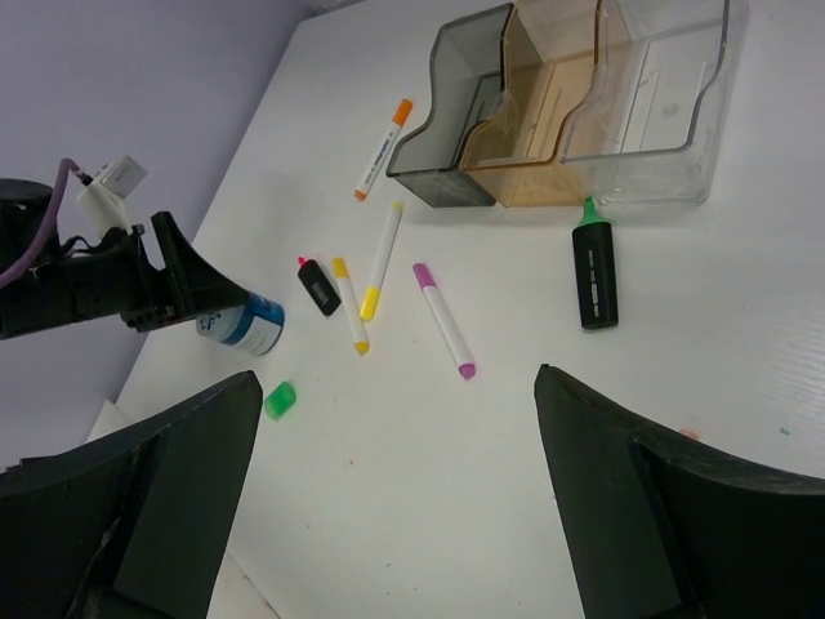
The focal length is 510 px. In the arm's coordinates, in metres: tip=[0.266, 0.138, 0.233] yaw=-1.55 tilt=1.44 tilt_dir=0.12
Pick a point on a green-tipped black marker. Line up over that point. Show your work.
Green-tipped black marker: at (594, 231)
Going straight down, the gripper lands at: (628, 492)
Offset right in the image ~ 0.020 m (as if seen from straight overhead; perspective puts the point's pixel left of the landing spot)
Offset up in the image ~ 0.166 m
Image right, in the arm's axes = (cos(yaw), sin(yaw)) = (cos(-1.55), sin(-1.55)) = (0.021, -1.000)
Image up, in the arm's axes = (-sin(yaw), cos(yaw)) = (1.000, 0.021)
Move = offset right * image right + offset up * image up = 0.020 * (0.021, -1.000) + 0.166 * (1.000, 0.021) = (0.166, -0.017) m
New position = tip + move = (0.266, 0.138) + (0.166, -0.017) = (0.432, 0.121) m
Length of the move = sqrt(0.166**2 + (-0.017)**2) = 0.167 m
Lined up already (within 0.02 m)? 0.167 >= 0.02, so no
